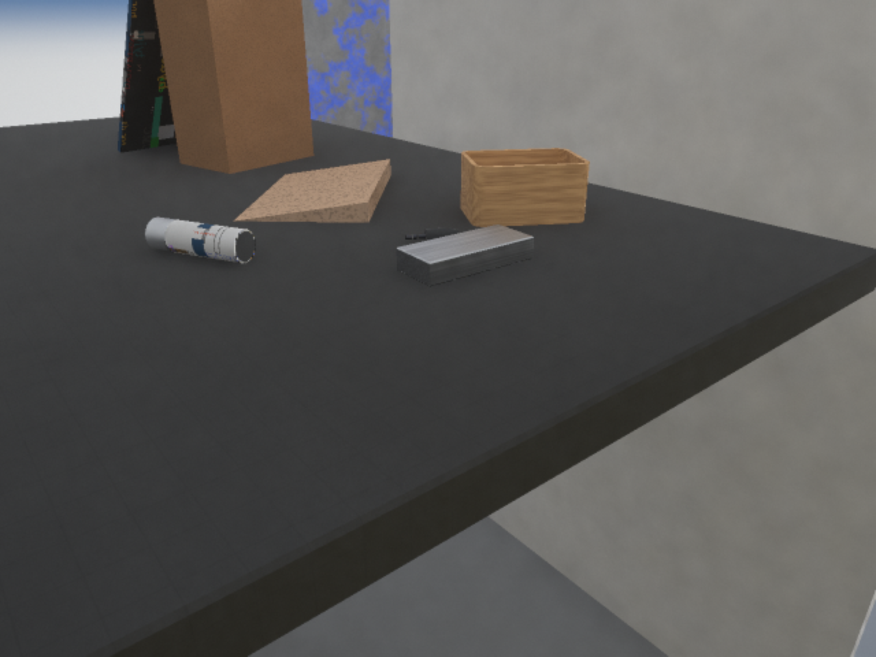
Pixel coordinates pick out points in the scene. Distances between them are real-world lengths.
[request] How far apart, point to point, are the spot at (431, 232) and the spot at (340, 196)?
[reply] 0.109 m
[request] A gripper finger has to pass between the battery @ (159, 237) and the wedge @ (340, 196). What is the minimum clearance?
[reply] 0.061 m
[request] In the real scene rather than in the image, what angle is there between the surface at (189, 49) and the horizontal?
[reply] 90°
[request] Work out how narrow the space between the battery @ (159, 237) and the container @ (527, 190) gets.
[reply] 0.157 m
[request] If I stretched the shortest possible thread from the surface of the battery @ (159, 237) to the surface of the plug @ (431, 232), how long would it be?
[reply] 0.097 m
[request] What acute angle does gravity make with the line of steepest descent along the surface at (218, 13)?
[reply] 0°
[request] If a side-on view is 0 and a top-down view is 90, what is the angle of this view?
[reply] 25°
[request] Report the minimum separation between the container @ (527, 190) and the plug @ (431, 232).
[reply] 0.034 m
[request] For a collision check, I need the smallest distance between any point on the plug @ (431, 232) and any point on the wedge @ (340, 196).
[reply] 0.056 m
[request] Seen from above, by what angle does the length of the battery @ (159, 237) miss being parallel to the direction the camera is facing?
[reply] 67°
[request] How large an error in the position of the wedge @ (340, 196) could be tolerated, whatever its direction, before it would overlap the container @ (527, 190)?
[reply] 0.068 m
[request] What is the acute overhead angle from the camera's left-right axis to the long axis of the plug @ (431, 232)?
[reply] 11°
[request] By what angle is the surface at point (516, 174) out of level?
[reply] 90°
